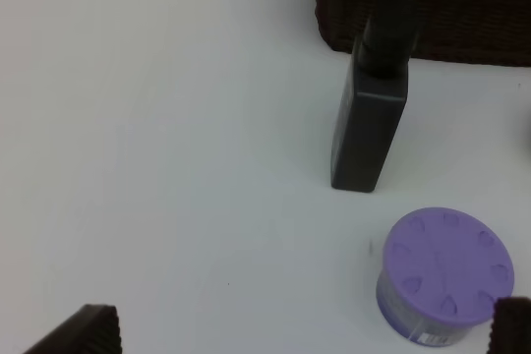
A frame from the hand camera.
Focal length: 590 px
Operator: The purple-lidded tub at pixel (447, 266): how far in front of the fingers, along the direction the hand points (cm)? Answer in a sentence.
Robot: The along-axis distance from the fingertips to the purple-lidded tub at pixel (447, 266) works out to 19.8 cm.
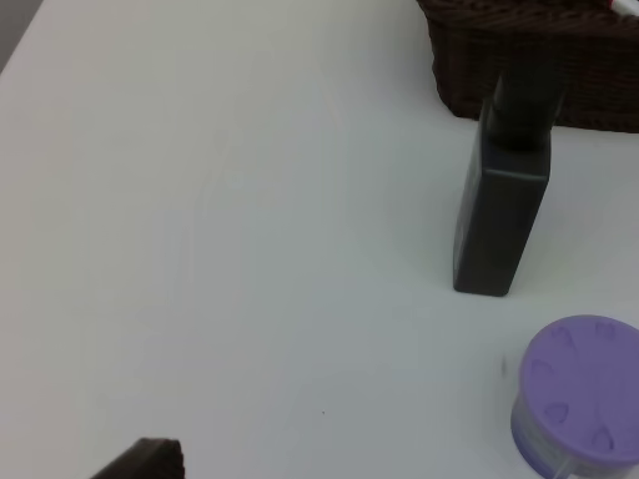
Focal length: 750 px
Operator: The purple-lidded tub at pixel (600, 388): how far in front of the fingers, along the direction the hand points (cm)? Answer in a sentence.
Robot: The along-axis distance from the fingertips to the purple-lidded tub at pixel (600, 388) works out to 19.9 cm.
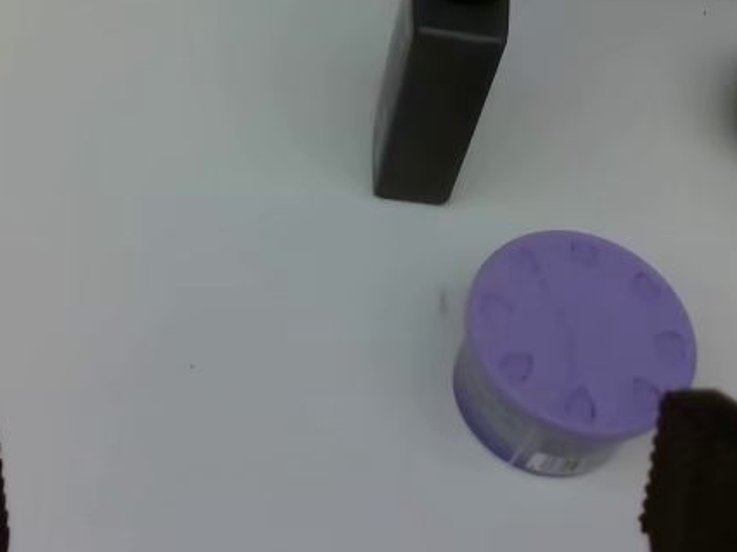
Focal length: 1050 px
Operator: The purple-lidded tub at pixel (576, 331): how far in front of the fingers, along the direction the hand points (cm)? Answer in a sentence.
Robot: The along-axis distance from the fingertips to the purple-lidded tub at pixel (576, 331) works out to 19.8 cm.
